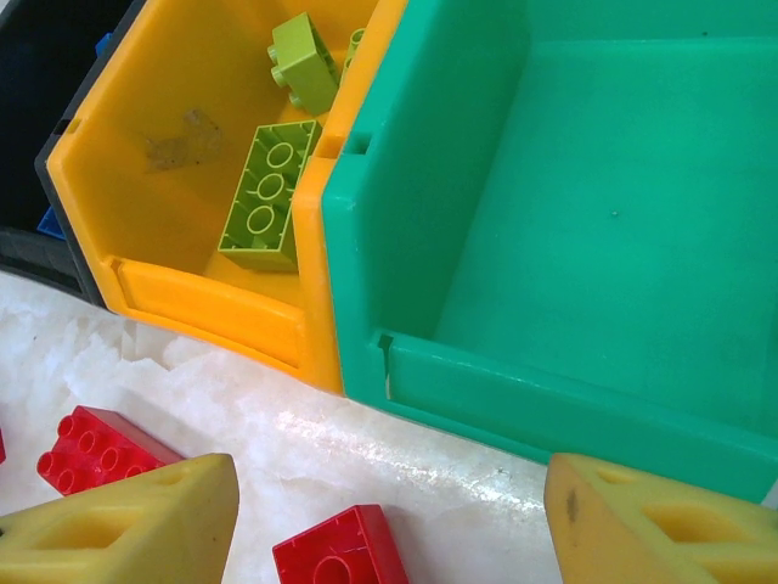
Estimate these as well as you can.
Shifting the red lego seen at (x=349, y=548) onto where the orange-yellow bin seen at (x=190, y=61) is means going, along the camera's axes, 7.1 centimetres left, 17.4 centimetres up and 5.6 centimetres forward.
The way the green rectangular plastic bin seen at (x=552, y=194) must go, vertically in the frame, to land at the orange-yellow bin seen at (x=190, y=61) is up.
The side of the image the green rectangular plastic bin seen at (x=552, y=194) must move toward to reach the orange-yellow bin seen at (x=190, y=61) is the left.
